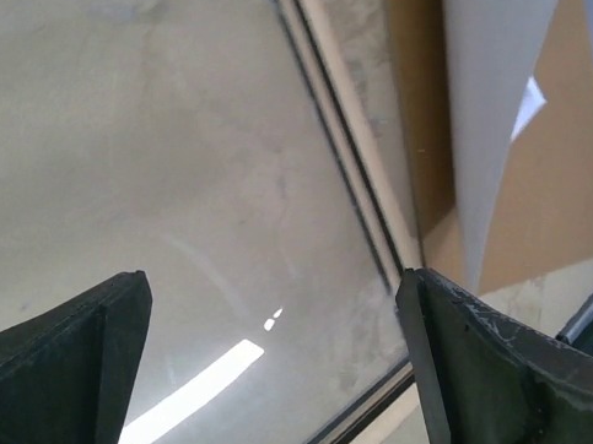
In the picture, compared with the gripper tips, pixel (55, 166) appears higher.
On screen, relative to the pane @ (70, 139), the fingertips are lower.
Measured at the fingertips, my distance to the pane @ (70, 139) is 15.7cm.
